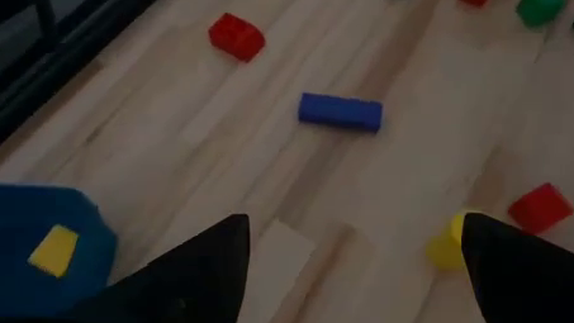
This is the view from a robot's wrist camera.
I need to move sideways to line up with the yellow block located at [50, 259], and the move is 7.6 inches to the left.
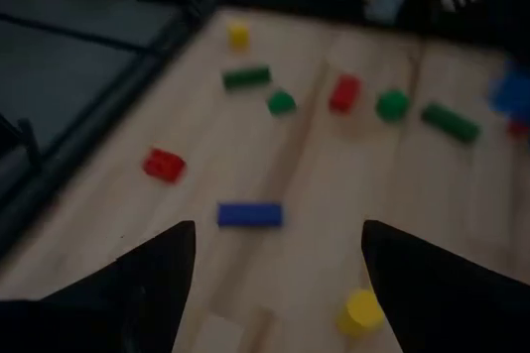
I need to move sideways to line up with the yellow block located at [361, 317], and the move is 3.1 inches to the right.
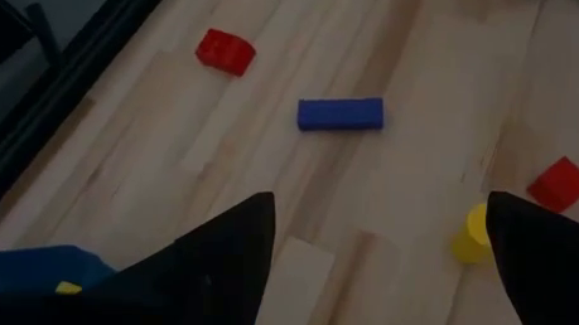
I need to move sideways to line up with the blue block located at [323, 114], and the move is 1.2 inches to the left.
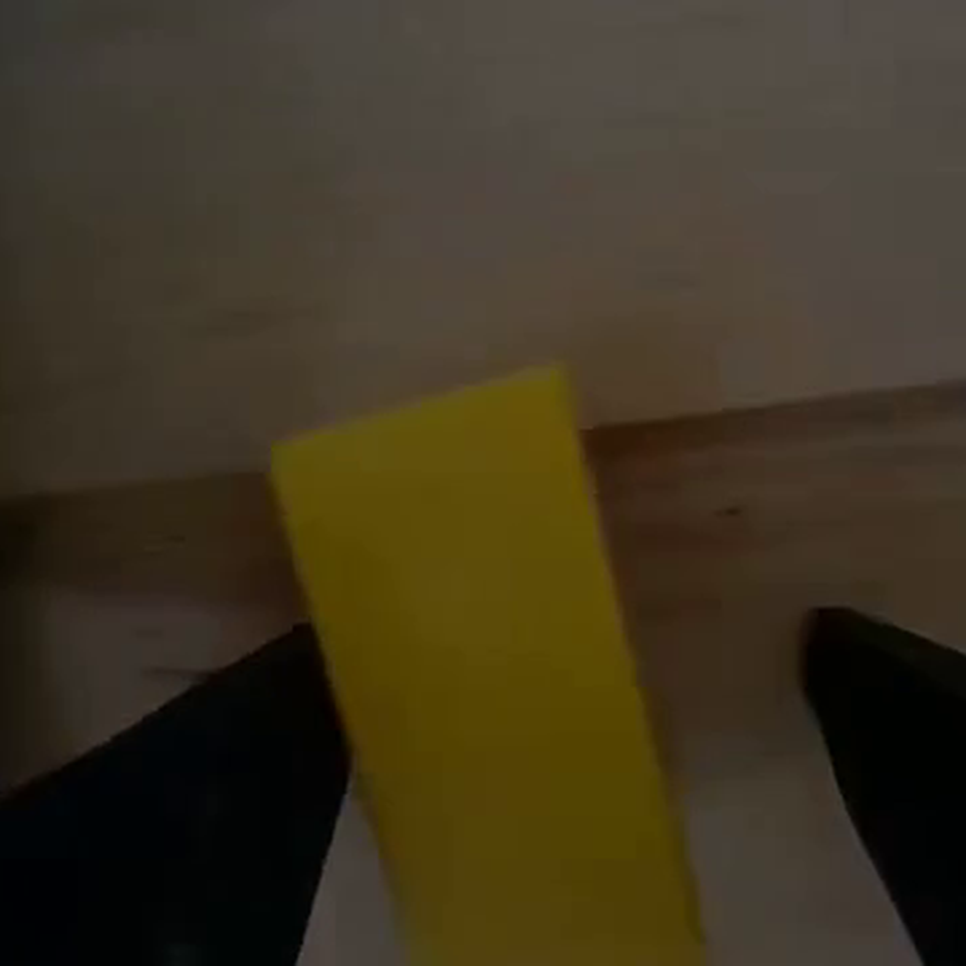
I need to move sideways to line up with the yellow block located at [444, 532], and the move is 0.6 inches to the left.
